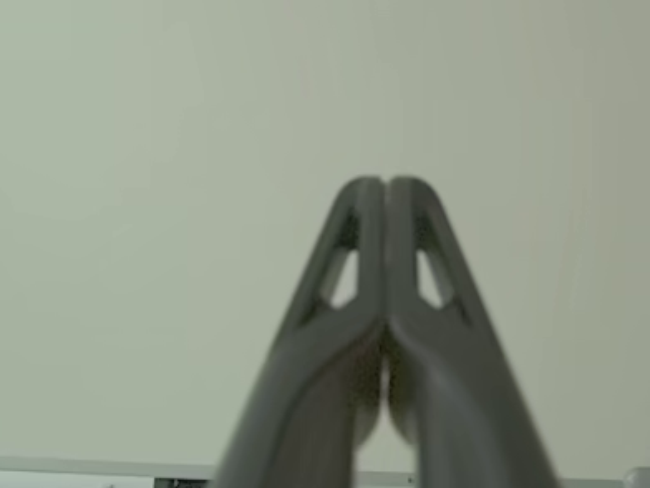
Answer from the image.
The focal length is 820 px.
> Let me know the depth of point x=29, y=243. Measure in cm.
Approximately 88.1 cm.
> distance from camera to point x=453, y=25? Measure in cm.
Roughly 70.4 cm from the viewpoint.
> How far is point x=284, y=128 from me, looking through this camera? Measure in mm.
I'd estimate 777 mm.
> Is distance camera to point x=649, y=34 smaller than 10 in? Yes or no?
no
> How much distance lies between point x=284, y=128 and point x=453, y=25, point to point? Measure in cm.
Somewhere around 18.9 cm.
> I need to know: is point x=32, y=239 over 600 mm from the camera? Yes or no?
yes
